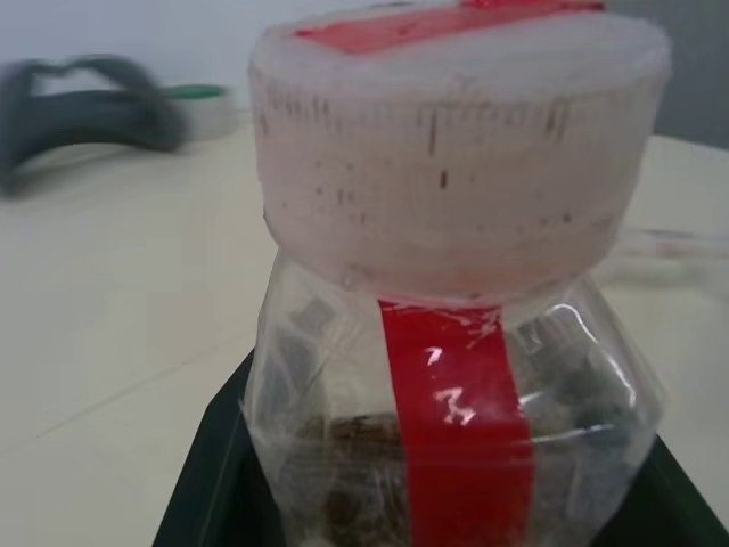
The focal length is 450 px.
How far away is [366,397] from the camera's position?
0.346ft

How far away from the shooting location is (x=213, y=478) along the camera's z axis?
5.8 centimetres

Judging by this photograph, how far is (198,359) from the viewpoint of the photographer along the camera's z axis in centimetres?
22.7

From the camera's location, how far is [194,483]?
60mm

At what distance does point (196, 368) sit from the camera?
0.223 m

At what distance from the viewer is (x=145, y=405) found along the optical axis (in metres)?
0.206

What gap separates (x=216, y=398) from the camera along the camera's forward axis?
0.074 metres

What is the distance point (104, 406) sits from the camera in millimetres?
205

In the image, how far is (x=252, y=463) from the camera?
0.204 ft
